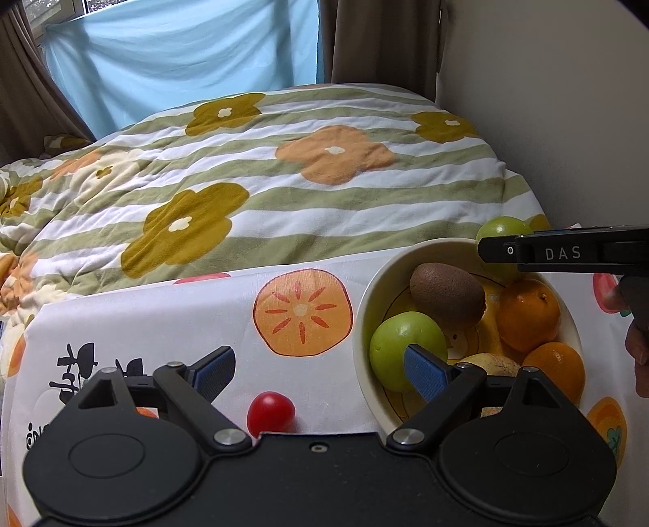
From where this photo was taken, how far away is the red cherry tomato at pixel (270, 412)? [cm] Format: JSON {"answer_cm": 18.1}
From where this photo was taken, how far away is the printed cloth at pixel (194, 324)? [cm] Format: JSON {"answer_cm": 24.5}
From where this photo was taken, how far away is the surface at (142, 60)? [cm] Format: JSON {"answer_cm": 90.7}
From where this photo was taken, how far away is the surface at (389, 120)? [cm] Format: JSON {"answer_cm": 81.5}
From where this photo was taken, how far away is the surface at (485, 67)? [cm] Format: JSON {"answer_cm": 76.0}
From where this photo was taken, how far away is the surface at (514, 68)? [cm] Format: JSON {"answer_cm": 63.7}
